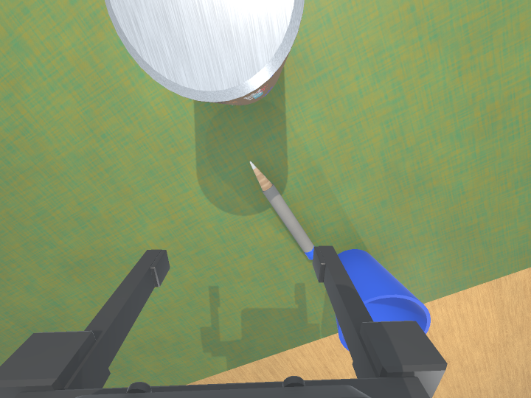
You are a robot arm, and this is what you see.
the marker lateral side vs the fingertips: Right
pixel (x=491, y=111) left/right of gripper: Right
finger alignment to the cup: 0.111 m to the right, 0.065 m down
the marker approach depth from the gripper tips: 0.099 m
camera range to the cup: 0.183 m
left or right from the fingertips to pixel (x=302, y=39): Right
